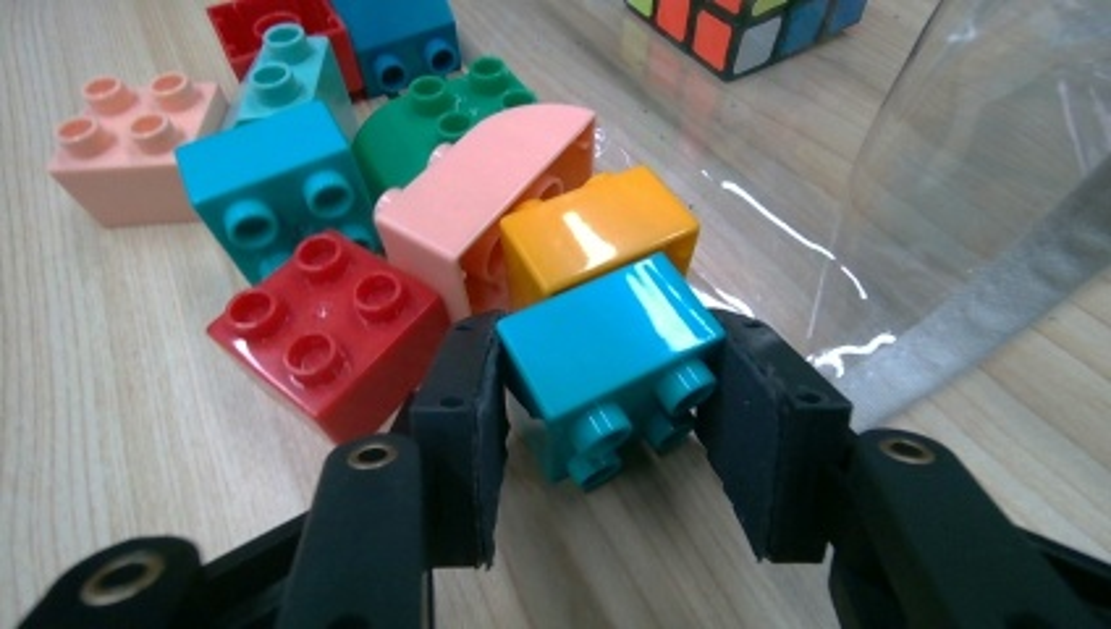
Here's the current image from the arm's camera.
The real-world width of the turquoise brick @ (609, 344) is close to 2.8 centimetres.
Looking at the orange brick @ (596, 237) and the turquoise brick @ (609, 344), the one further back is the orange brick.
